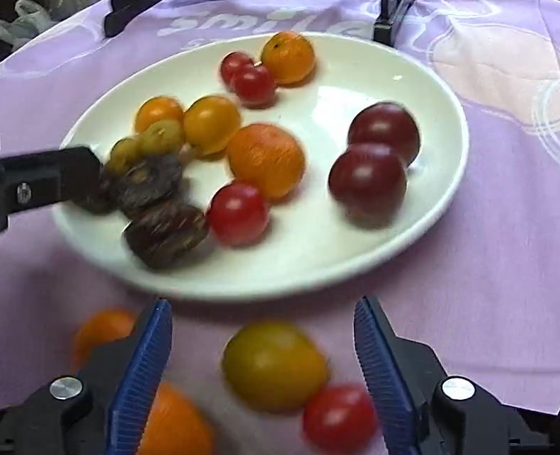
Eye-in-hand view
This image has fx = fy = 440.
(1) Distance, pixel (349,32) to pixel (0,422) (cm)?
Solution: 41.6 centimeters
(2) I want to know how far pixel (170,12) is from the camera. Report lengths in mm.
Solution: 496 millimeters
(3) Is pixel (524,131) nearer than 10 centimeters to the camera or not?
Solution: No
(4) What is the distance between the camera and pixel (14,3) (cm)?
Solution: 119.5 centimeters
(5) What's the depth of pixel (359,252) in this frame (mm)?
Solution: 208 millimeters
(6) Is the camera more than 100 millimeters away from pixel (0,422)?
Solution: No
